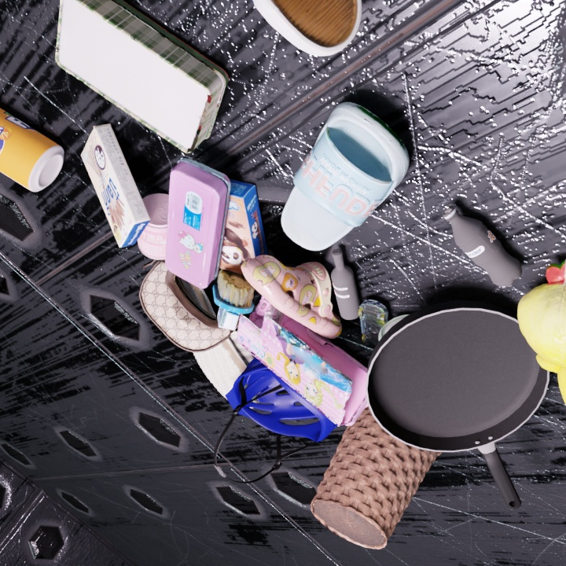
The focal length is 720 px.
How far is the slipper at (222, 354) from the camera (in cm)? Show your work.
Edges: (180, 284), (240, 375)
Real size parallel to the image plane ≈ 18.1 cm
Apparent size = √((240 - 180)² + (375 - 284)²) = 109 px
Distance from the camera = focal length × real size / apparent size = 720 × 18.1 / 109 = 119.6 cm
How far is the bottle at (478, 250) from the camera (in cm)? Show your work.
Edges: (445, 209), (515, 280)
Real size parallel to the image plane ≈ 11.0 cm
Apparent size = √((515 - 445)² + (280 - 209)²) = 100 px
Distance from the camera = focal length × real size / apparent size = 720 × 11.0 / 100 = 79.2 cm
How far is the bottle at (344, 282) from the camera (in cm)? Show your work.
Edges: (335, 245), (352, 320)
Real size parallel to the image plane ≈ 10.2 cm
Apparent size = √((352 - 335)² + (320 - 245)²) = 77 px
Distance from the camera = focal length × real size / apparent size = 720 × 10.2 / 77 = 95.4 cm
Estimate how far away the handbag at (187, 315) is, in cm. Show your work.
Edges: (147, 273), (215, 346)
Real size parallel to the image plane ≈ 15.1 cm
Apparent size = √((215 - 147)² + (346 - 273)²) = 100 px
Distance from the camera = focal length × real size / apparent size = 720 × 15.1 / 100 = 108.7 cm
